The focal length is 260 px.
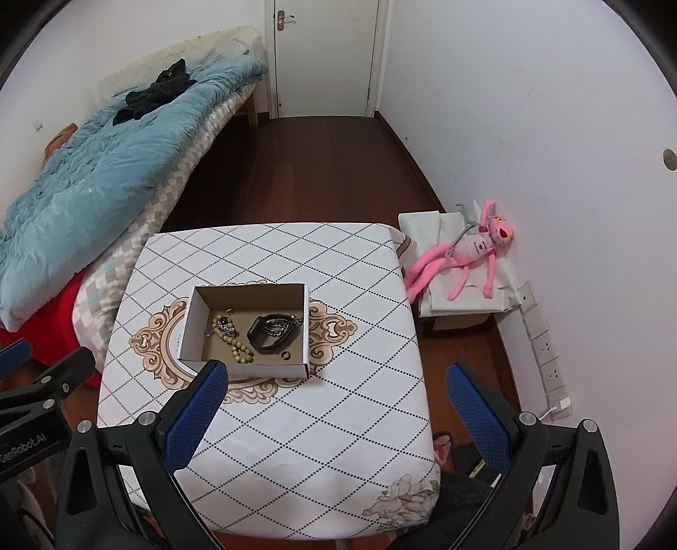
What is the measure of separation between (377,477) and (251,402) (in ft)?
0.679

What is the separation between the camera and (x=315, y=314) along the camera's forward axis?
0.419 m

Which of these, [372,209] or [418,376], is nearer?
[418,376]

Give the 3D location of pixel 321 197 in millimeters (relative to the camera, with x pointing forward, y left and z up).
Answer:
(1279, 78, 458)

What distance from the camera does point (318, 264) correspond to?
18.69 inches

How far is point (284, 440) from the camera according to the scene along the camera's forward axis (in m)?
0.308

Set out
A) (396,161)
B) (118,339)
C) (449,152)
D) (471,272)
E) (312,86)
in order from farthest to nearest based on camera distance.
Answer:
(312,86) > (396,161) > (449,152) > (471,272) > (118,339)

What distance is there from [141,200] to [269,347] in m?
0.523

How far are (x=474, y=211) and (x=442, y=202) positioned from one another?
0.352 m

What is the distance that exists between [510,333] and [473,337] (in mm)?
157

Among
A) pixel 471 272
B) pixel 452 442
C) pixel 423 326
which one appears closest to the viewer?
pixel 452 442

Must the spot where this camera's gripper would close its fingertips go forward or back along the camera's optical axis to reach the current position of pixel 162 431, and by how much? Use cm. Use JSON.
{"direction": "back", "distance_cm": 7.2}

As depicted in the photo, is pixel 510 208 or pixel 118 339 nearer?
pixel 118 339

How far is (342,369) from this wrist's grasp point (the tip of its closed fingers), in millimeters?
256

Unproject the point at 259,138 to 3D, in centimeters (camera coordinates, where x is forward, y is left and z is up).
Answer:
(166.4, 58.3, 111.5)

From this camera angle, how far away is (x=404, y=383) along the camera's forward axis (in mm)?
361

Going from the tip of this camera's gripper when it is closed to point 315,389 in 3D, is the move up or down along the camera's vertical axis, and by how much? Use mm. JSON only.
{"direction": "down", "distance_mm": 109}

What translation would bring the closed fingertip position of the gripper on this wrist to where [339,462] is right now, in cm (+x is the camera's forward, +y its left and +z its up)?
(16.6, -0.2, -20.0)

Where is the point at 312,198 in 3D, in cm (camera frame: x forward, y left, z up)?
(127.0, 12.7, 44.9)

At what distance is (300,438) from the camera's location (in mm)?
311

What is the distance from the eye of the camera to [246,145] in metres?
1.594

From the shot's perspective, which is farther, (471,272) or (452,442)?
(471,272)

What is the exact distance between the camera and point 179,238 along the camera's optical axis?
498 mm

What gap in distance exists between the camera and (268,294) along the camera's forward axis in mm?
380

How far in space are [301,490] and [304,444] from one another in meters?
0.071

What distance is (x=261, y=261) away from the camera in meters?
0.473

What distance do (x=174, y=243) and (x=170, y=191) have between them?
276 millimetres
